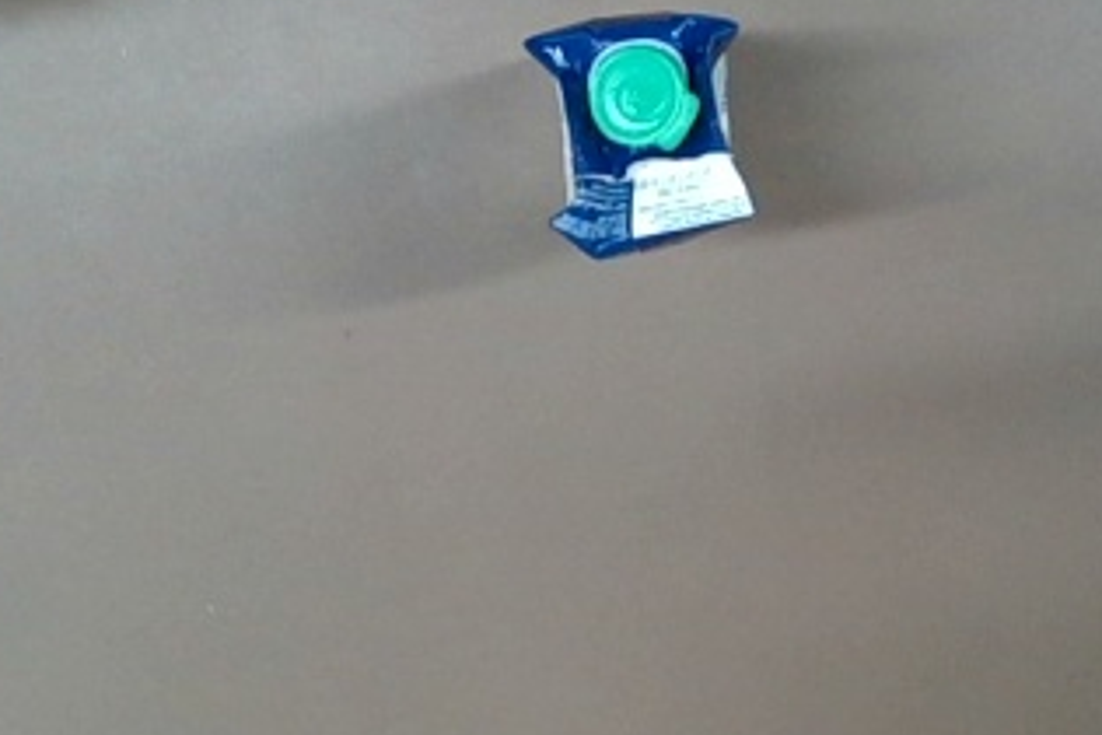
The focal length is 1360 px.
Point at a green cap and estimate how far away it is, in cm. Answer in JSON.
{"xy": [645, 106], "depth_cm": 42.1}
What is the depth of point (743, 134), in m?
0.620
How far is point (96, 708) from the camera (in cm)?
67.5
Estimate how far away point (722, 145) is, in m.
0.431
